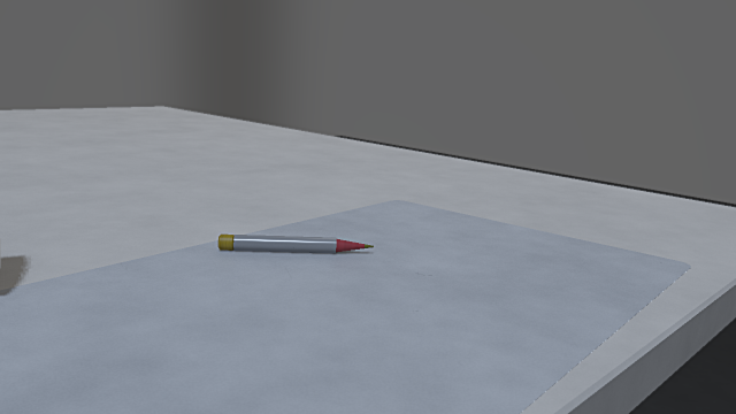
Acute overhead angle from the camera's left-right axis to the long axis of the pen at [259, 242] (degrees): 4
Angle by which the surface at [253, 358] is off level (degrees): 0
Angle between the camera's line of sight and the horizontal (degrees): 13
